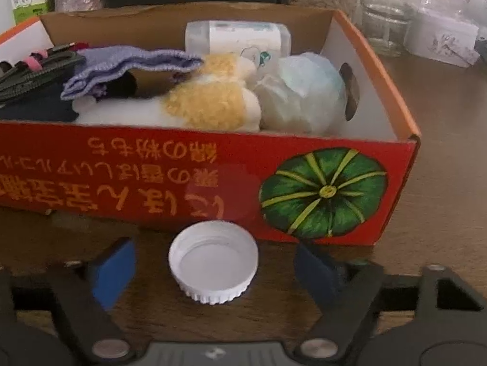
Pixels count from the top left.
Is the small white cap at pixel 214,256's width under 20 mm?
No.

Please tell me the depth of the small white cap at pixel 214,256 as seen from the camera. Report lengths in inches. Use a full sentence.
Looking through the camera, the small white cap at pixel 214,256 is about 6.4 in away.

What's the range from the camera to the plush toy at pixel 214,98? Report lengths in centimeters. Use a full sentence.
Looking through the camera, the plush toy at pixel 214,98 is about 19.2 cm away.

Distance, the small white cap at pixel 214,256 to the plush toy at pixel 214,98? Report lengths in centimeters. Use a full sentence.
The estimated distance from the plush toy at pixel 214,98 to the small white cap at pixel 214,256 is 8.4 cm.

